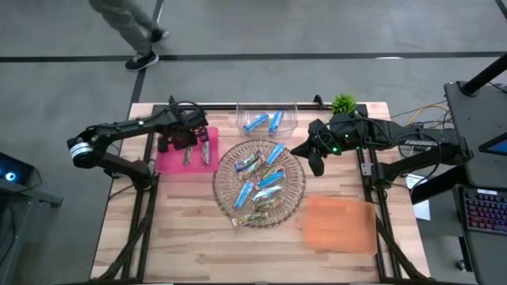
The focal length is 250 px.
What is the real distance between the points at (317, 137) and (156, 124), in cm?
46.3
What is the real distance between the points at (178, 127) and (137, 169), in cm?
25.0
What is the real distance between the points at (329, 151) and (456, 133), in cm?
32.0
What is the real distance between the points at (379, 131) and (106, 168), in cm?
78.8
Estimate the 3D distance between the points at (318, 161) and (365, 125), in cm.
15.2
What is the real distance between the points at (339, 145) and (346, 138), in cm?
6.0
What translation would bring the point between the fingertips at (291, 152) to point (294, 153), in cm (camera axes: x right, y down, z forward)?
0.8, 0.5, -0.9
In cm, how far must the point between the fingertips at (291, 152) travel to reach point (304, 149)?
5.6
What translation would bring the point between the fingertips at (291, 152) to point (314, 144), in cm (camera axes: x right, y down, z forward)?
6.4, -2.5, -3.1
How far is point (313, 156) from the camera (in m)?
0.67
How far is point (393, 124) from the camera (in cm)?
64.8
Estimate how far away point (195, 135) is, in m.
0.95
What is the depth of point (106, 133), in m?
0.67
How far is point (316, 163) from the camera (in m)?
0.66
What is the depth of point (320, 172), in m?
0.68
